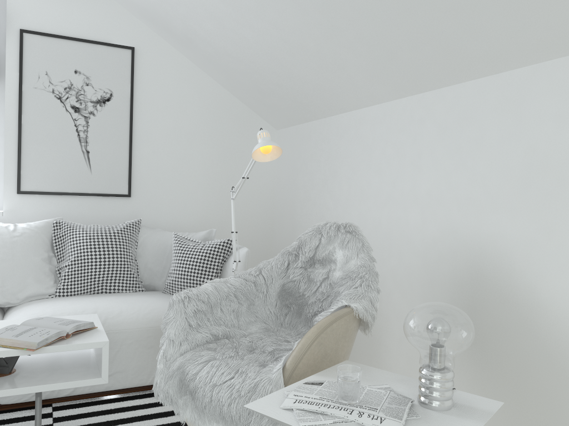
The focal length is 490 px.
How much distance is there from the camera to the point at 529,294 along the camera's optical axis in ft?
6.34

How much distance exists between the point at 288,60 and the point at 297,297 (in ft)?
4.83

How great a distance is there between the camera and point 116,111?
3.48 meters

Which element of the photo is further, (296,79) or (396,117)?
(296,79)

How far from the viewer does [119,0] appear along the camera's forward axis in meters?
3.41

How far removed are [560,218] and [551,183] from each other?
0.44ft

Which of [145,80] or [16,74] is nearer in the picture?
[16,74]

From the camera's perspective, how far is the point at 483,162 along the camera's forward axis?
7.03ft

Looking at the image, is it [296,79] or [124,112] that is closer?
[296,79]

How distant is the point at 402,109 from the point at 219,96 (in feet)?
5.48

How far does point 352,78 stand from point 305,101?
62 centimetres

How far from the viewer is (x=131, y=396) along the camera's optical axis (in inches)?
101

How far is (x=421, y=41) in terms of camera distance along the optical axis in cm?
215

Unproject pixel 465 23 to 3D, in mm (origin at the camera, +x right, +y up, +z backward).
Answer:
(708, 743, -1928)

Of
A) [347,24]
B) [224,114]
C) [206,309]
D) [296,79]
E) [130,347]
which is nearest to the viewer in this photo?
[206,309]

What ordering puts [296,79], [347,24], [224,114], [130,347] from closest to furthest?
[347,24] → [130,347] → [296,79] → [224,114]

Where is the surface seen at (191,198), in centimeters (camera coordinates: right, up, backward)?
(-71, 11, -375)

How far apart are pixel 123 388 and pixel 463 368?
5.52 feet

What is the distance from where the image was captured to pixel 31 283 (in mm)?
2750

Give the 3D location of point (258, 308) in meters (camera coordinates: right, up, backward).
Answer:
(-0.11, -0.43, -2.19)

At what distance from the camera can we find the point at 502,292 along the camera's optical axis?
2046 mm

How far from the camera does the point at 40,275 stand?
2.79 meters

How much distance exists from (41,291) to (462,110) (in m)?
2.42
